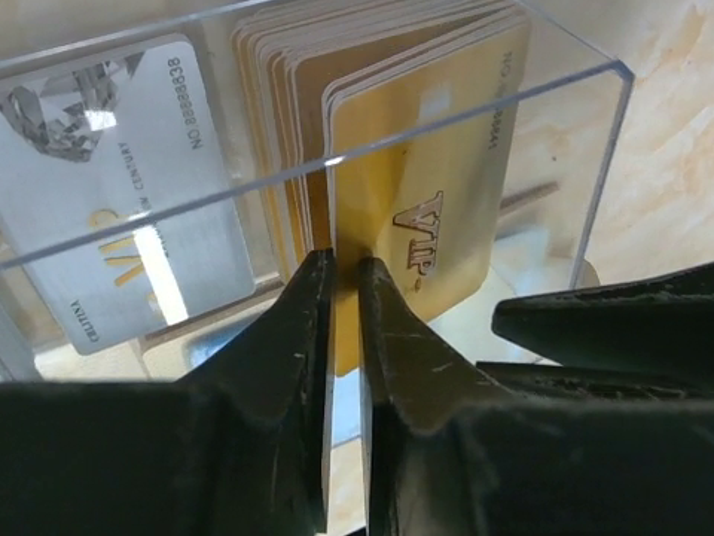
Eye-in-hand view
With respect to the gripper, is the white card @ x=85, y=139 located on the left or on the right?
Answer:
Left
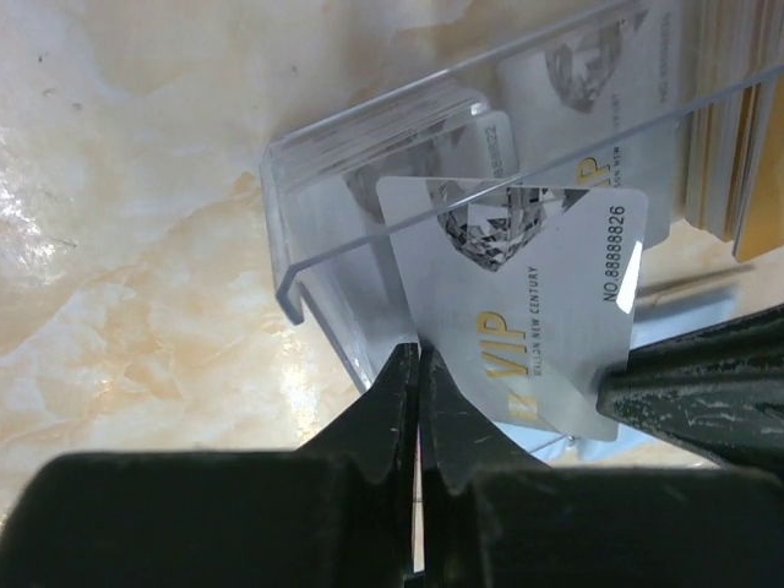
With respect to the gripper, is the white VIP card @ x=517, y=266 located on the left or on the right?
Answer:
Right
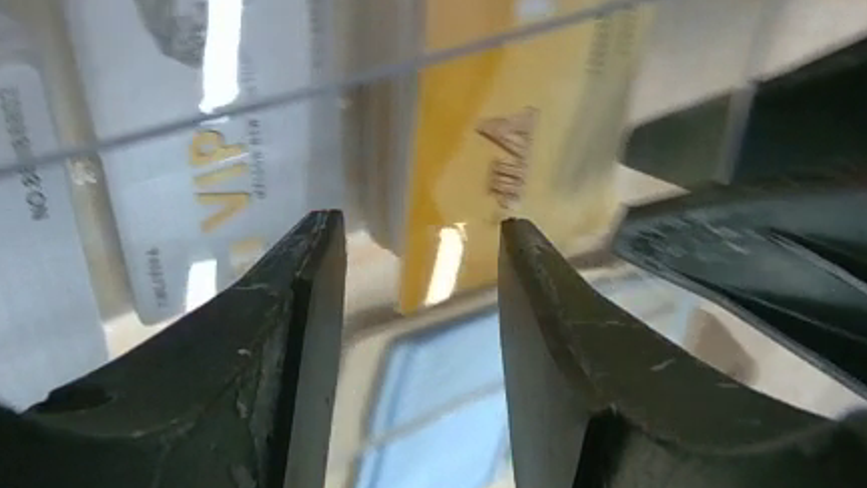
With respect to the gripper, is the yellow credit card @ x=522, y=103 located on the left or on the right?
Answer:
Right
